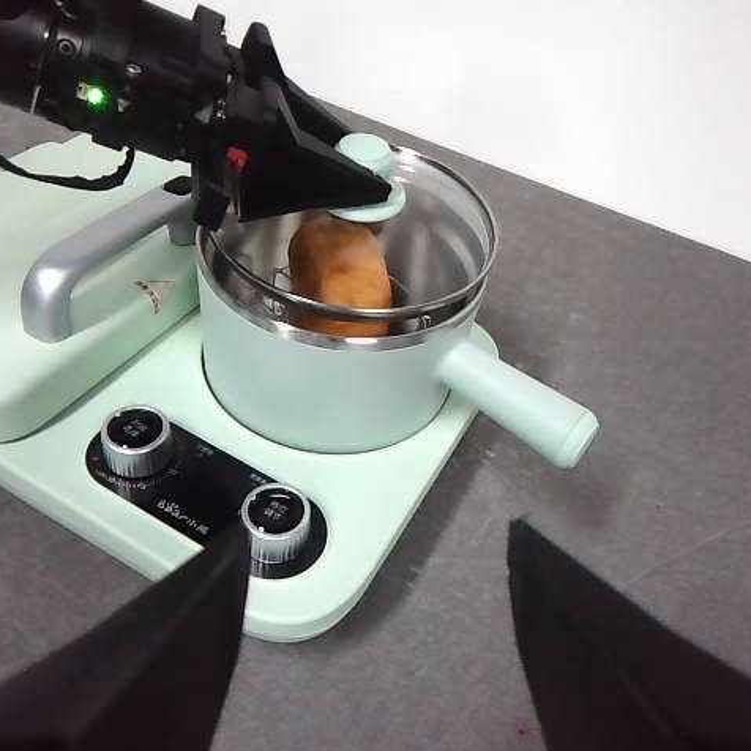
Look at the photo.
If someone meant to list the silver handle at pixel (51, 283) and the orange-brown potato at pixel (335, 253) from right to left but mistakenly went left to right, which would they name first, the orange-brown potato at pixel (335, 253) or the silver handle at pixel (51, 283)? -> The silver handle
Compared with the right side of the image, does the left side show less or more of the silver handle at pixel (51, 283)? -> More
